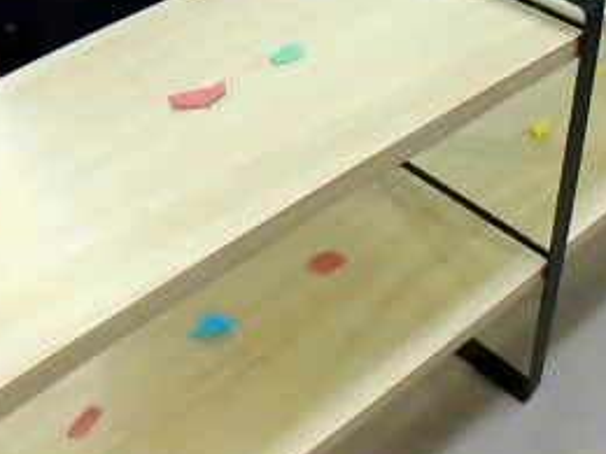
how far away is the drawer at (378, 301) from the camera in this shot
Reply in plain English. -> I can't find the drawer in this picture.
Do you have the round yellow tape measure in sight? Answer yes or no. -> no
